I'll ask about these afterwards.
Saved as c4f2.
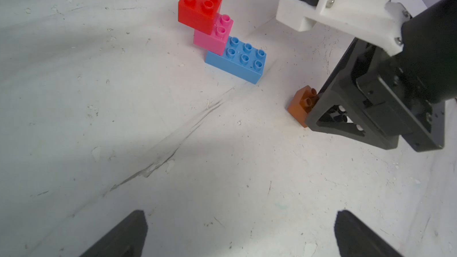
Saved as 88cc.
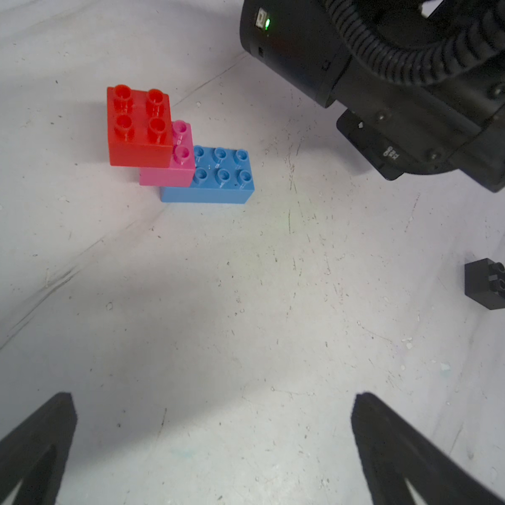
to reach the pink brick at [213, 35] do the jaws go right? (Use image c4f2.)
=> no
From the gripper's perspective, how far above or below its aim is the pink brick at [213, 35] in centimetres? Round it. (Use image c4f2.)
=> 7 cm up
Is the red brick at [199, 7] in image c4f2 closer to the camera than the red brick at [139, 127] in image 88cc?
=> no
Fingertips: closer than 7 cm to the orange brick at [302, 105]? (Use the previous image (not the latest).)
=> no
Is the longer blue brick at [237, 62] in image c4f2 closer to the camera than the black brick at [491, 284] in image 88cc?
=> yes
